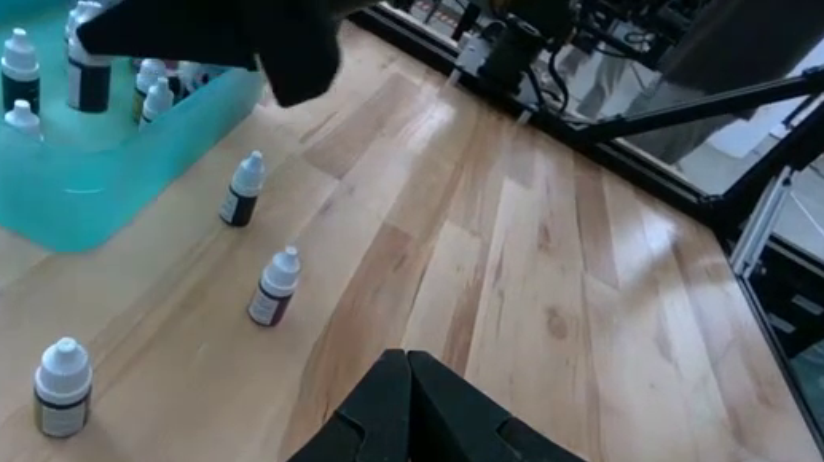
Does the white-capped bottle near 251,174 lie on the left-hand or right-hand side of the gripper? left
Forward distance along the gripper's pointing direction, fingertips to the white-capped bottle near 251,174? 21.1 centimetres
